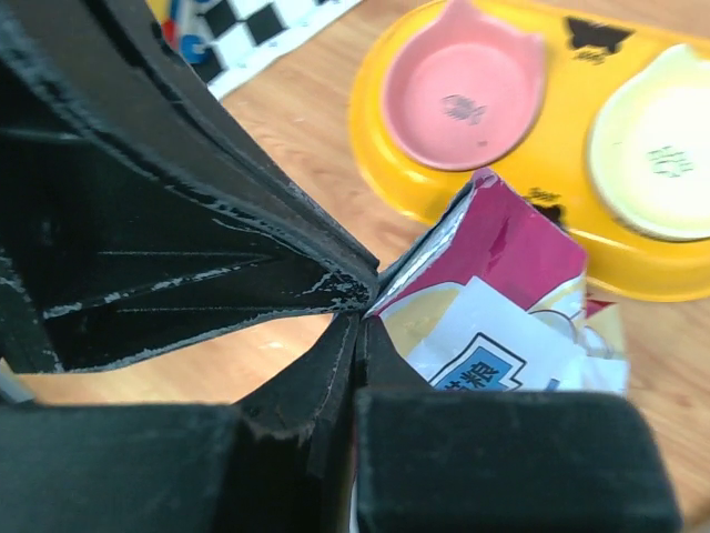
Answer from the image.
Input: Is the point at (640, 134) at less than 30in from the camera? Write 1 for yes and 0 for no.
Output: 1
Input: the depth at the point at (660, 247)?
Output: Approximately 13.0in.
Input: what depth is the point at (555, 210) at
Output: It's 13.9in away.
